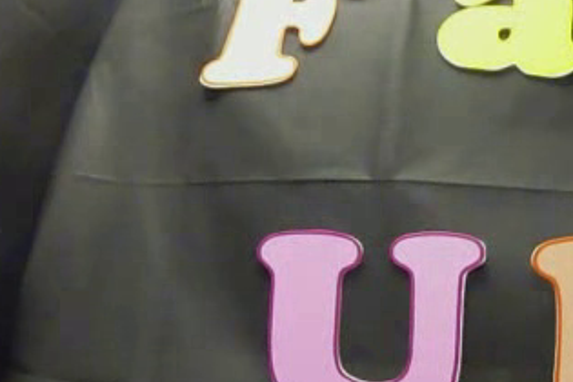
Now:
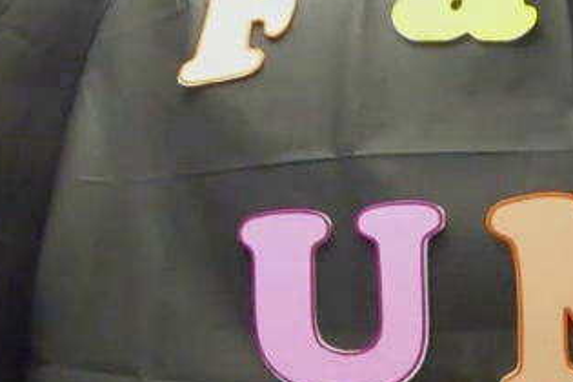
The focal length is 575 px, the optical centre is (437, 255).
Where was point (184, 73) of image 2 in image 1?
[207, 74]
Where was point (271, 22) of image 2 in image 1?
[307, 31]
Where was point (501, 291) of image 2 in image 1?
[537, 330]
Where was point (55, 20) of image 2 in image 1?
[73, 1]
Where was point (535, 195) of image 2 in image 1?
out of view
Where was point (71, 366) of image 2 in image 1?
[58, 377]
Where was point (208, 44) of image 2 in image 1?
[235, 46]
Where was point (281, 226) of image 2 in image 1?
[307, 247]
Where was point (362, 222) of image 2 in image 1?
[398, 250]
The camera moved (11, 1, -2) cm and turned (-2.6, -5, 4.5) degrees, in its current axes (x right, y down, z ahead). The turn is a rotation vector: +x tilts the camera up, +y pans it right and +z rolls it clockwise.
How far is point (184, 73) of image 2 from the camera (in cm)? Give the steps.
Same point in image 1: (207, 74)
Lens distortion: too large to triangulate
Estimated depth ≈ 91.6 cm
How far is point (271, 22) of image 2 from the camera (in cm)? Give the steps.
Same point in image 1: (307, 31)
Lens distortion: too large to triangulate
Estimated depth ≈ 90.0 cm
